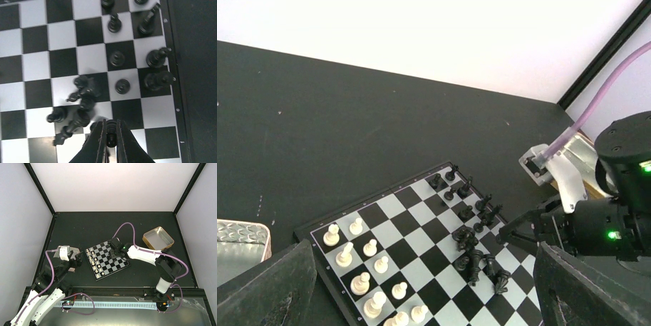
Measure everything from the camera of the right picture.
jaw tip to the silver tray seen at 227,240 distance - 0.296 m
